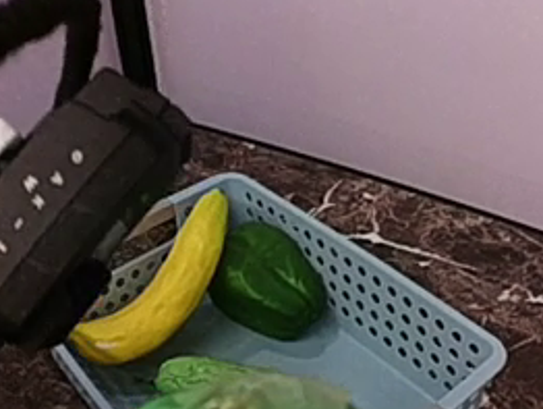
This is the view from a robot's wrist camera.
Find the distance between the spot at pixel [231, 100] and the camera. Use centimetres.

Looks like 83.9 centimetres.

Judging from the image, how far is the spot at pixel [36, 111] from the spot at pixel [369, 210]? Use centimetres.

About 39.8 centimetres, straight-line.

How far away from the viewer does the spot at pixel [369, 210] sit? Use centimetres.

68.1 centimetres or so.

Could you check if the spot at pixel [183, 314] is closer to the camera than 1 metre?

yes

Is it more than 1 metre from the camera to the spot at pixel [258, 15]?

no

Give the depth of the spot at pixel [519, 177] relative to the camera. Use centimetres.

65.2 centimetres.

